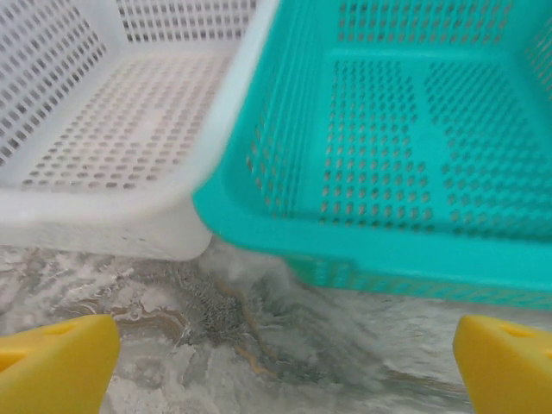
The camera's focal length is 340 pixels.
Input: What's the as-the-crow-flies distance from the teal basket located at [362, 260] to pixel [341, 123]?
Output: It comes to 21.7 cm.
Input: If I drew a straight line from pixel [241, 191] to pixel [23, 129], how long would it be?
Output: I'd say 27.3 cm.
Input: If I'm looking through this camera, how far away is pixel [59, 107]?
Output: Roughly 33.3 cm from the viewpoint.
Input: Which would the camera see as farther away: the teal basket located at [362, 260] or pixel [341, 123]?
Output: Looks like pixel [341, 123].
